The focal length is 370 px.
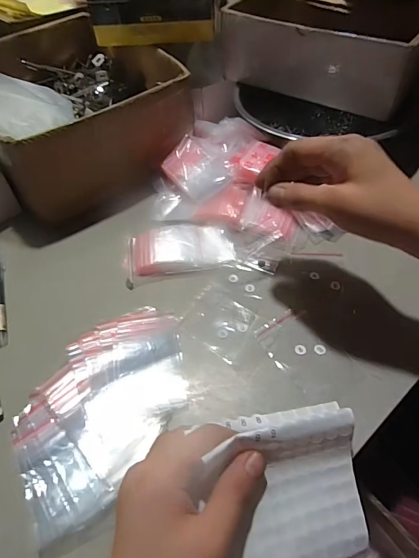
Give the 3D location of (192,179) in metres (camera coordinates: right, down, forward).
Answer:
(-0.022, -0.126, 0.468)

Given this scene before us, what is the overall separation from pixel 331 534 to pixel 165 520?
13.5 centimetres

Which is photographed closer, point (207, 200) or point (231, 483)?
point (231, 483)

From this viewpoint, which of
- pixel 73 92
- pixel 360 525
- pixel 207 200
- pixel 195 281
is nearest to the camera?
pixel 360 525

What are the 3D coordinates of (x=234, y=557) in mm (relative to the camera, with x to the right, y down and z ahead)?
(16, 180, 250)

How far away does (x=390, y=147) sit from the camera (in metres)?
0.524

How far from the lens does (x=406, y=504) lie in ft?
1.410

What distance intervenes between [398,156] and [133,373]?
459 mm

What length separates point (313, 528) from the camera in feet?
0.893

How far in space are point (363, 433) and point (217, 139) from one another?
398 millimetres

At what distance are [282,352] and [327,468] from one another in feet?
0.337

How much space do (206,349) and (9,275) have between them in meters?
0.250

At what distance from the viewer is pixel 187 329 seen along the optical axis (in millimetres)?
376

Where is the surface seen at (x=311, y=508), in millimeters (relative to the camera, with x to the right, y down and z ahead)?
(72, 162, 274)

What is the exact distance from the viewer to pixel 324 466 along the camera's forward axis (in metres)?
0.283

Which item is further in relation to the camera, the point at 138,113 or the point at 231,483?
the point at 138,113

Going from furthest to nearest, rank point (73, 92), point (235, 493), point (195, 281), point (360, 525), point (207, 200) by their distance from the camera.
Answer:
point (73, 92) → point (207, 200) → point (195, 281) → point (360, 525) → point (235, 493)

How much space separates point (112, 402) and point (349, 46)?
0.462 m

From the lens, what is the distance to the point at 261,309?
38.7 centimetres

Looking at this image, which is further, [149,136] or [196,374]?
[149,136]

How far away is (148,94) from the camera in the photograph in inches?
17.26

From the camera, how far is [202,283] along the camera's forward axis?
0.412 metres

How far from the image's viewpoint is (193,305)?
1.305 feet
